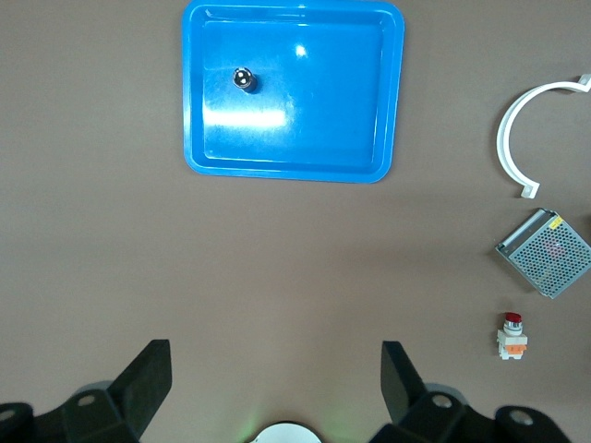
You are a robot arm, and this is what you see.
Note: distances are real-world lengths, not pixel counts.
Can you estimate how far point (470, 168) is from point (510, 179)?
0.069 m
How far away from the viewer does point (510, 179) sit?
0.587 m
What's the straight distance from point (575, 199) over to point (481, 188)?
0.157 m
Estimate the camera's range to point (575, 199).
0.589 m
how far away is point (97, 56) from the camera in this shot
0.579 m
